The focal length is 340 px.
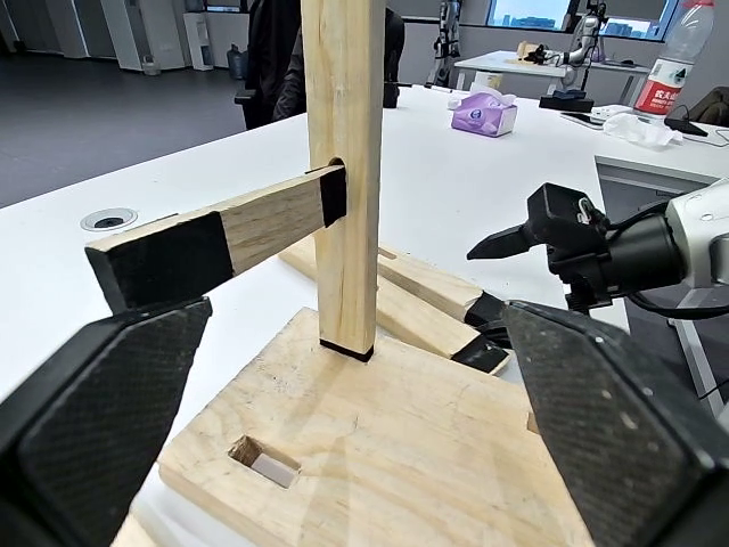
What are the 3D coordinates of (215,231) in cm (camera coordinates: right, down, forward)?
(-5.1, -2.0, 11.8)

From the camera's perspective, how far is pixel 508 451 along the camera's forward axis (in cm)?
18.3

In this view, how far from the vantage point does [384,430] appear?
0.19 meters

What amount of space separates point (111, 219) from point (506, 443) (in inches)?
18.47

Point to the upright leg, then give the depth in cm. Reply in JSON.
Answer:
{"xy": [345, 171], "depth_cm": 17.5}

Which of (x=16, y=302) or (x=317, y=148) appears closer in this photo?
(x=317, y=148)

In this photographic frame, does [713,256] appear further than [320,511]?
Yes

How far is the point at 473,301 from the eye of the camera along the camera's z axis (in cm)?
30.4

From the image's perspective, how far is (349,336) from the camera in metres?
0.23

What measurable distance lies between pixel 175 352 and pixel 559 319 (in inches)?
3.27

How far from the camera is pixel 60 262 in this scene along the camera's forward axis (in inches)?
13.34

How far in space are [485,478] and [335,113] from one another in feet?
0.63

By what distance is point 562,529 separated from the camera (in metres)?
0.15

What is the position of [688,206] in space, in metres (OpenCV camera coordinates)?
(0.196, -0.051, 0.207)

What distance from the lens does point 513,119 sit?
0.81 metres

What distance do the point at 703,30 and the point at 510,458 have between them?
1105 millimetres

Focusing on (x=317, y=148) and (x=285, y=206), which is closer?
(x=285, y=206)

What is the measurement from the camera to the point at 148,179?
507 mm
